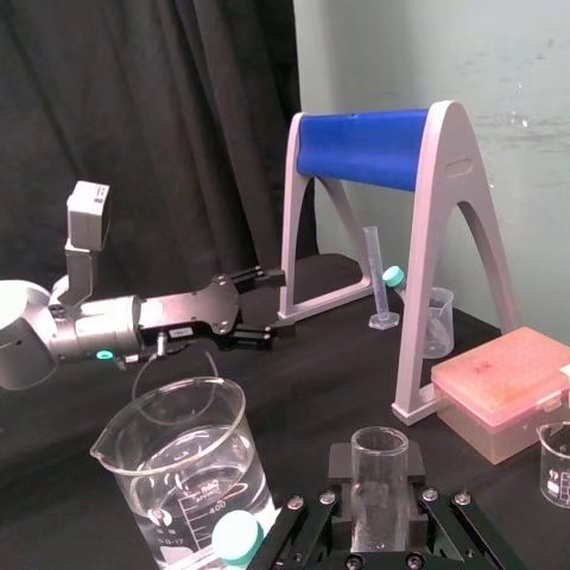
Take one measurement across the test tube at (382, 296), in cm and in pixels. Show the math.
Physical span ≈ 11.3 cm
Edge pixels: (379, 243), (384, 329)
Apparent span = √((384 − 379)² + (329 − 243)²) = 86 px
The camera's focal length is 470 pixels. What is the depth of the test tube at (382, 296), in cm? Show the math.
Depth = focal length × physical span ÷ apparent span = 470 × 11.3 ÷ 86 = 61.8 cm
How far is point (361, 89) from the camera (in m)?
1.144
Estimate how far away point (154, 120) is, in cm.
110.5
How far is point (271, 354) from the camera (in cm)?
60.1
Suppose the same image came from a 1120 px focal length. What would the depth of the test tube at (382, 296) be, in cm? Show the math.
Depth = focal length × physical span ÷ apparent span = 1120 × 11.3 ÷ 86 = 147.2 cm
